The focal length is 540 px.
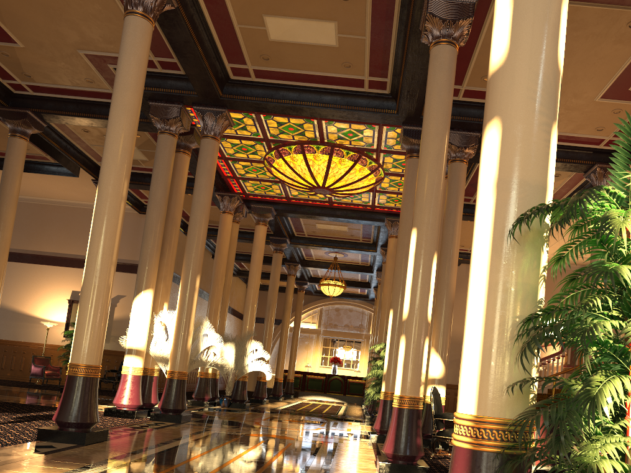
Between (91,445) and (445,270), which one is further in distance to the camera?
(445,270)

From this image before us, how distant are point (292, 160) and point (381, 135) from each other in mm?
2244

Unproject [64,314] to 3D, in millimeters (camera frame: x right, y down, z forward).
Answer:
(-8461, 2701, 18909)

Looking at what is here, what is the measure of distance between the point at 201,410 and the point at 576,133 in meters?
10.2

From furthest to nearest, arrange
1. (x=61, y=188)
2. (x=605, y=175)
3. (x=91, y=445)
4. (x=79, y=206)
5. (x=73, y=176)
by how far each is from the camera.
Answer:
(x=79, y=206) → (x=61, y=188) → (x=73, y=176) → (x=605, y=175) → (x=91, y=445)

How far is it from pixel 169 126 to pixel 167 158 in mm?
600

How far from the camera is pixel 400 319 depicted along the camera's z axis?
31.8 feet

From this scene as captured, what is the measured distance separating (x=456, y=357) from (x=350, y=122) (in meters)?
11.8

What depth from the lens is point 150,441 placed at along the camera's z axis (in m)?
6.87

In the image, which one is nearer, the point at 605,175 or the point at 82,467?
the point at 82,467

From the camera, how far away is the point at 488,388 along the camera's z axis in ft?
7.24

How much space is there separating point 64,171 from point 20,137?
3927mm

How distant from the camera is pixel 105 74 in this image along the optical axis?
36.1 ft

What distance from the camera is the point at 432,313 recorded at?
10.5 meters

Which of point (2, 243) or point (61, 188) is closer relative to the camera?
point (2, 243)

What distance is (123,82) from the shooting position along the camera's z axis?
7.38 meters

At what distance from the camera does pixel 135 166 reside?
50.5ft

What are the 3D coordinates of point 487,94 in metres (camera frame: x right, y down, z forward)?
(0.82, -0.68, 2.72)

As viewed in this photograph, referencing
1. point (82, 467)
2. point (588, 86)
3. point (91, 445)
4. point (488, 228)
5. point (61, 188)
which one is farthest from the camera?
point (61, 188)

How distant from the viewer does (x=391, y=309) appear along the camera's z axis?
9.85m

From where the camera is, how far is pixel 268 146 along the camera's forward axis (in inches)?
508

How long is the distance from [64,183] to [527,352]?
60.0 ft

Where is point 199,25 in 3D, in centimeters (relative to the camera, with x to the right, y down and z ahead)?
(-177, -311, 900)
